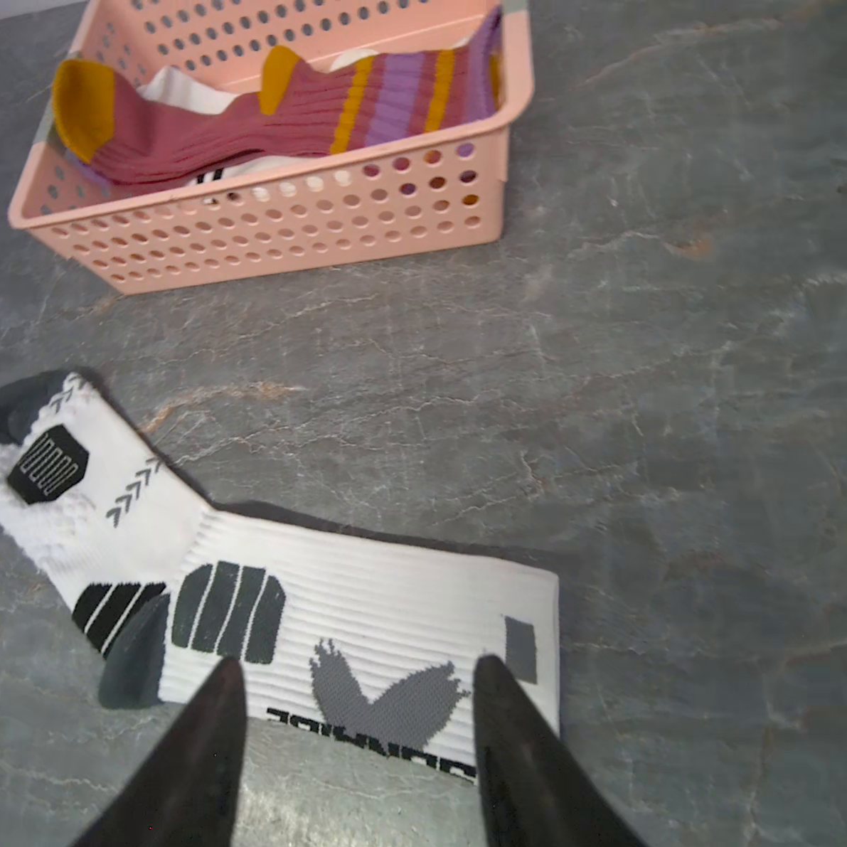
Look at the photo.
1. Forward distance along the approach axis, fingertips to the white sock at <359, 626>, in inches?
3.9
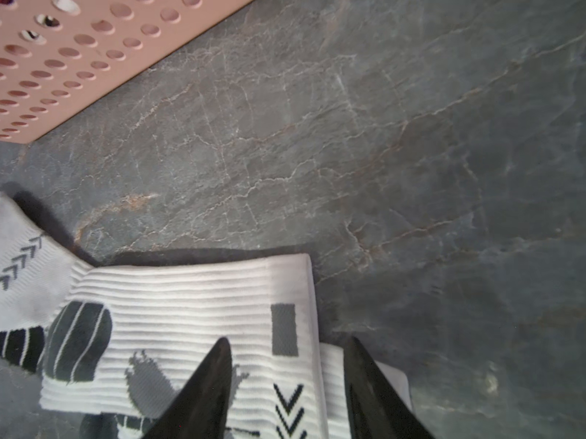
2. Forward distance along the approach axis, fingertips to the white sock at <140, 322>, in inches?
1.7
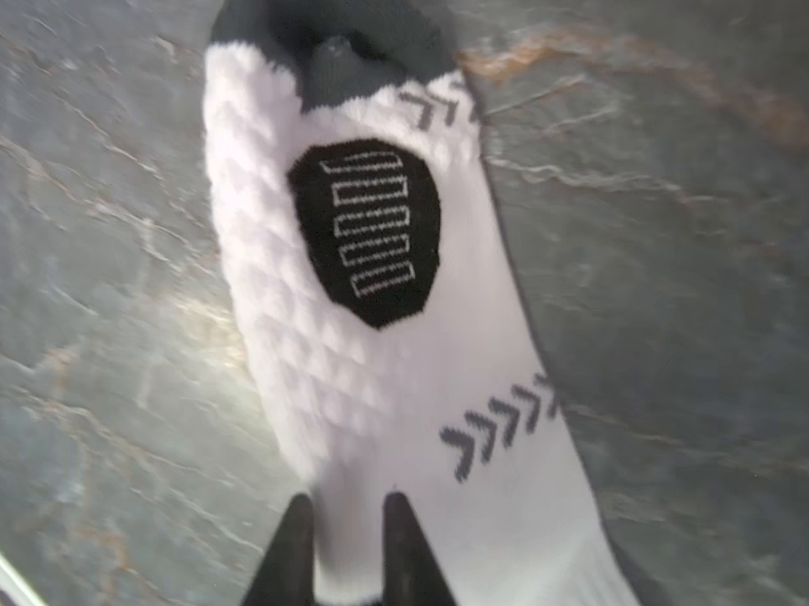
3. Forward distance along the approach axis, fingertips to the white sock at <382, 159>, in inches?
2.5
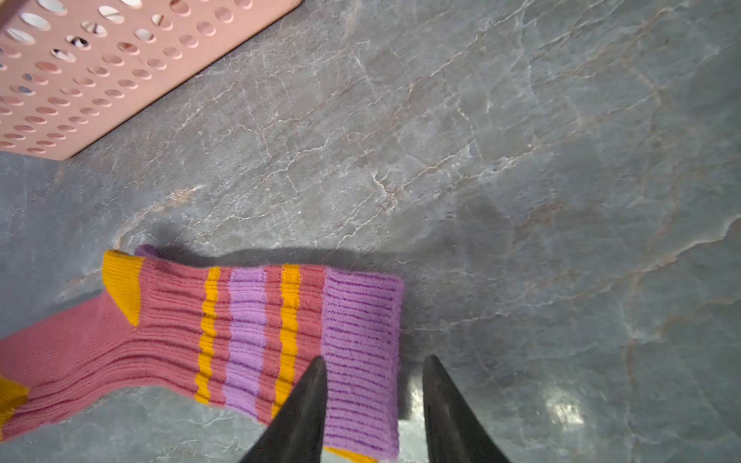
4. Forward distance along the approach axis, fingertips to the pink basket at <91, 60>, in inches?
4.7
